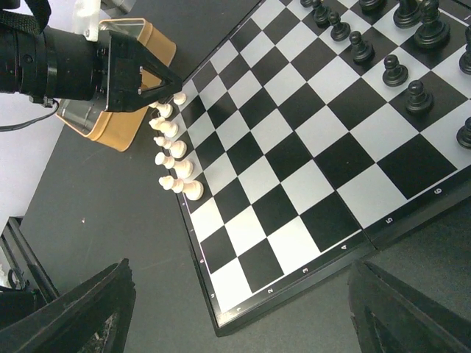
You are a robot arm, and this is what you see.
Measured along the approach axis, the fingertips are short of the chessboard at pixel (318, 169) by 12.6 centimetres.
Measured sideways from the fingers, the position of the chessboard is 5.9 centimetres to the right.
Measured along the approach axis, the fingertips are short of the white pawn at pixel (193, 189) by 17.0 centimetres.
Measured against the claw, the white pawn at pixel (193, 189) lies left.
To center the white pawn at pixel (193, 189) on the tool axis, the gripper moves 4.3 centimetres to the left and 5.9 centimetres down.
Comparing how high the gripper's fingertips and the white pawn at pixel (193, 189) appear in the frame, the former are lower.
